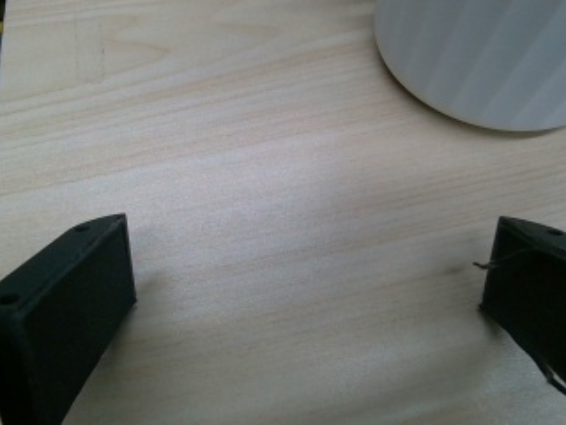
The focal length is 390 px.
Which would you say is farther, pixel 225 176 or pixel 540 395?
pixel 225 176

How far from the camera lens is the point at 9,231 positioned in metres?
0.112

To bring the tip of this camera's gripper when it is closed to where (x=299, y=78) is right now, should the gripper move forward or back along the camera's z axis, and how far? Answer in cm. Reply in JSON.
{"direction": "forward", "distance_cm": 2.9}

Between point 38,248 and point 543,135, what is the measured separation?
0.539ft

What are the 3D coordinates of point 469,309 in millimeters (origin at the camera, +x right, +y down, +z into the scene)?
(50, 26, 104)

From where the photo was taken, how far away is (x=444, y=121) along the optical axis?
5.26 inches

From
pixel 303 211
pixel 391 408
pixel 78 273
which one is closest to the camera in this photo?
pixel 78 273

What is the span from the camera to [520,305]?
8.0 cm

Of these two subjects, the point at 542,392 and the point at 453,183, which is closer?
the point at 542,392

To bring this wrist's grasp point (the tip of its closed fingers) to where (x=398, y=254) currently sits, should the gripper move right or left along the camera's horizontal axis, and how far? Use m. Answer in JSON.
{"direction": "right", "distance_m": 0.026}

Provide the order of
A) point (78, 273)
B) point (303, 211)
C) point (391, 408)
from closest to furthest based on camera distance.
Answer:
point (78, 273) < point (391, 408) < point (303, 211)

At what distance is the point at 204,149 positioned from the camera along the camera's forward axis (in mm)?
127

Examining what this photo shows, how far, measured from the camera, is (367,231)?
0.114 metres

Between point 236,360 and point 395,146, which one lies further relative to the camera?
point 395,146

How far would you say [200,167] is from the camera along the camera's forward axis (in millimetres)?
123

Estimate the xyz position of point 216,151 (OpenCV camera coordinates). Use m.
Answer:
(-0.022, -0.020, 0.127)

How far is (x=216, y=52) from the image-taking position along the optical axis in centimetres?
14.9

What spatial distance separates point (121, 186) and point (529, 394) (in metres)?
0.125

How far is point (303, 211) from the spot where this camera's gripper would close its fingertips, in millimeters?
8

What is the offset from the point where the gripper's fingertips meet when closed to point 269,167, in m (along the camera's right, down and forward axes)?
(-0.011, -0.022, 0.010)

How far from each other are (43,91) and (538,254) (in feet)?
0.527

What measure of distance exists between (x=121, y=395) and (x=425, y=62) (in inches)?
4.99

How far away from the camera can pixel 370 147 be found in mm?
128

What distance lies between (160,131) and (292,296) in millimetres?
72

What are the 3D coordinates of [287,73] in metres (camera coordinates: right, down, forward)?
(0.002, -0.052, 0.144)

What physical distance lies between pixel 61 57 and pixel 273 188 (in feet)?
0.336

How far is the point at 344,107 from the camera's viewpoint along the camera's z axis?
0.447ft
